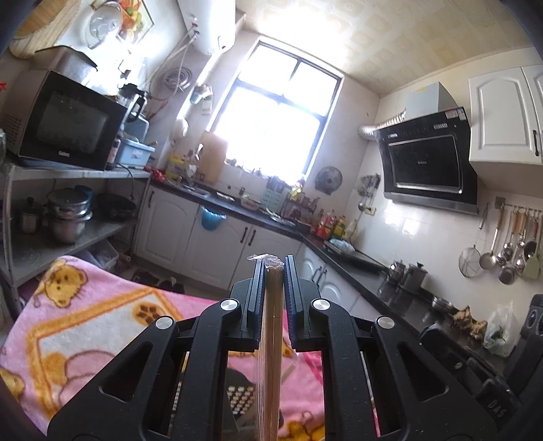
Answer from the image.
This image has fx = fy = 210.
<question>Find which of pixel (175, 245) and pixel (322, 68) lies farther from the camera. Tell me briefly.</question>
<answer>Pixel (322, 68).</answer>
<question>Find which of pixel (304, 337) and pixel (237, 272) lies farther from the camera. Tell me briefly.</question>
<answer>Pixel (237, 272).</answer>
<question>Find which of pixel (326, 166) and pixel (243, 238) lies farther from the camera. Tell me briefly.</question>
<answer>Pixel (326, 166).</answer>
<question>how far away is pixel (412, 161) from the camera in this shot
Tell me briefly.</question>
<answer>About 1.17 meters from the camera.</answer>
